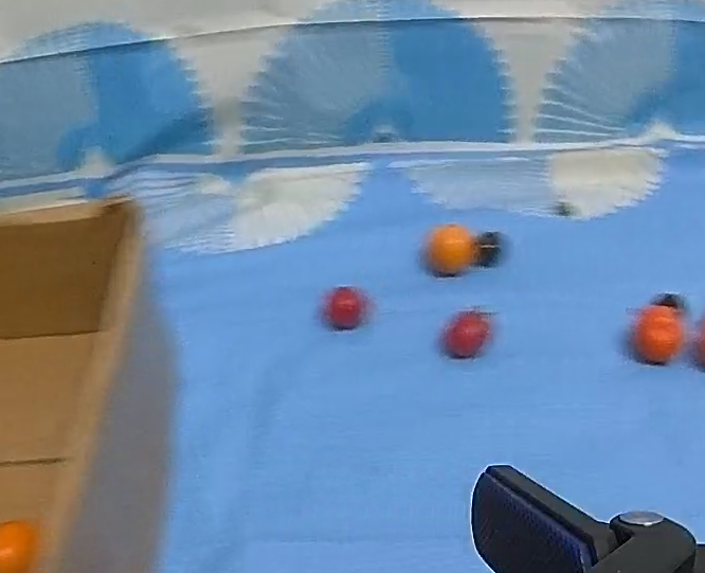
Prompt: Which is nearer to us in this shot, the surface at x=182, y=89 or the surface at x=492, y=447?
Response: surface at x=492, y=447

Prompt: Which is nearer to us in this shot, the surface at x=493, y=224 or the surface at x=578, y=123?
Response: surface at x=493, y=224

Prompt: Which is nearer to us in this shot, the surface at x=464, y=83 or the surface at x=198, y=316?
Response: surface at x=198, y=316

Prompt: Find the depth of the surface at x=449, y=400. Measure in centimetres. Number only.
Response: 51.9

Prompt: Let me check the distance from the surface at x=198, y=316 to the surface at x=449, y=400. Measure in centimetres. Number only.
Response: 21.7

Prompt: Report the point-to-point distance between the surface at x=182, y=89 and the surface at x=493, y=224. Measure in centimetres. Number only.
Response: 33.1

